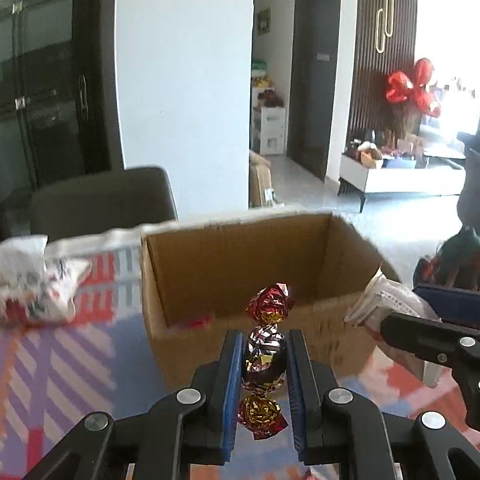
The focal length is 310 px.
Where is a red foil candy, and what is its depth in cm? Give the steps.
Location: (268, 308)
Edge pixels: (249, 315), (289, 297)
Size in the image = √((289 - 249)² + (315 - 297)²) = 44 px
Actual size ≈ 1.9 cm
Distance = focal length · actual size / size in the image = 310 · 1.9 / 44 = 13.4 cm
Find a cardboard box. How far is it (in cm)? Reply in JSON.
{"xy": [207, 270], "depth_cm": 36.4}
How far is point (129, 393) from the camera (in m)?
0.32
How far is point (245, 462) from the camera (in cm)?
26.1
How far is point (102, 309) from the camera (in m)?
0.43
